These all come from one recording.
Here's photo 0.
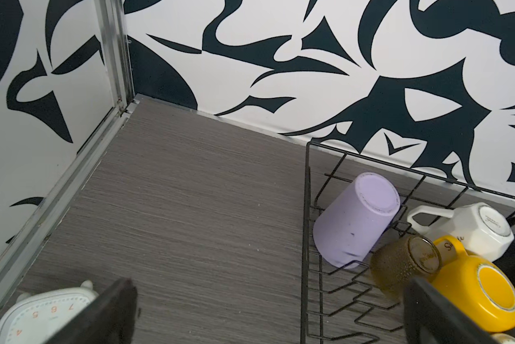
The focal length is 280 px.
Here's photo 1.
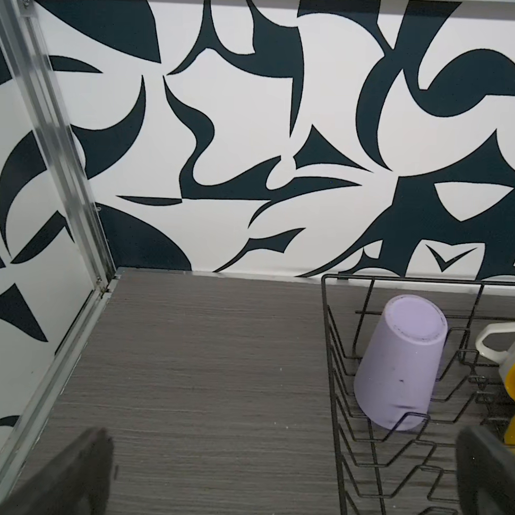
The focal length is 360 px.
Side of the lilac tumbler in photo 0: right.
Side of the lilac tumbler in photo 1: right.
